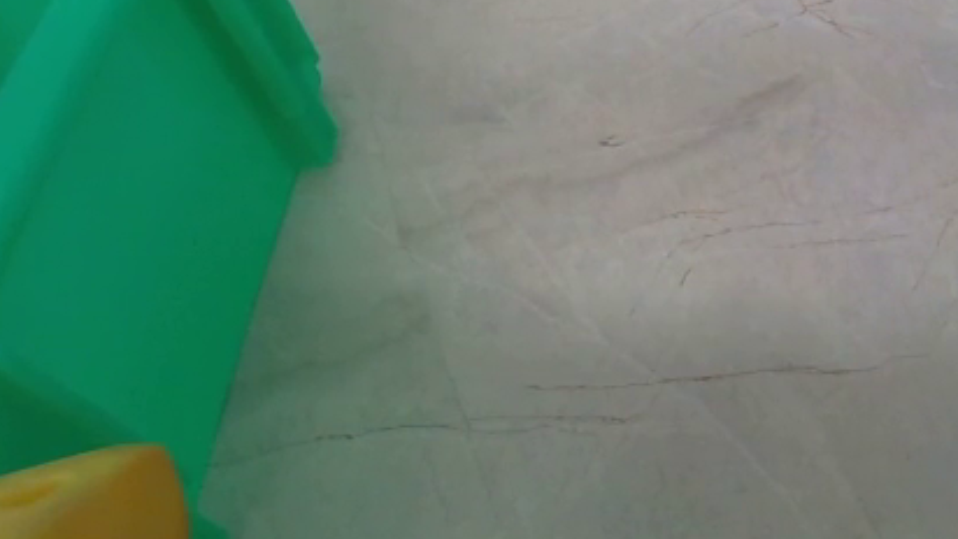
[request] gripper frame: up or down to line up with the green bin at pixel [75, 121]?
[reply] up
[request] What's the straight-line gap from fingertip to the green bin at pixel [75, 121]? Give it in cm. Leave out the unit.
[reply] 9.1
